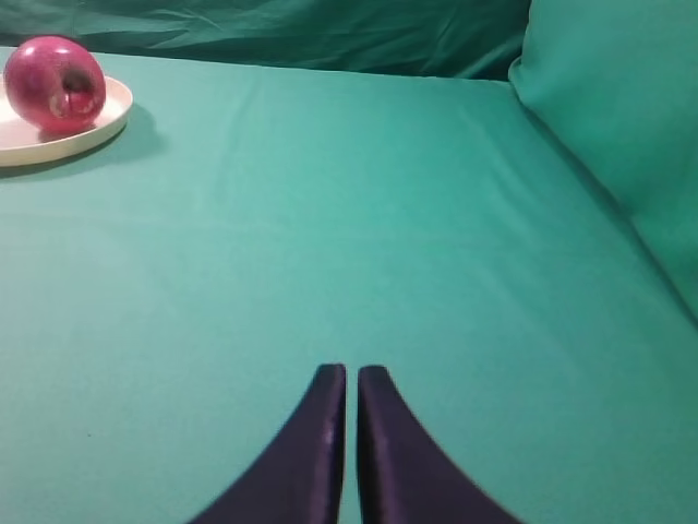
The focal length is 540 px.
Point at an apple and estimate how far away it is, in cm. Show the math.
Position in the image: (55, 79)
Edges: (32, 122), (78, 45)
Span in the image = √((78 - 32)² + (122 - 45)²) = 90 px
Real span ≈ 7.6 cm
Depth = focal length · real span / span in the image = 540 · 7.6 / 90 = 45.6 cm
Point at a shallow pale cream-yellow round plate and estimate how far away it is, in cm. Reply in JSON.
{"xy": [25, 146], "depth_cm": 43.6}
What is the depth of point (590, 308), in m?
0.352
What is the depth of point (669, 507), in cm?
24.8
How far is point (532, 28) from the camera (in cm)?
63.1
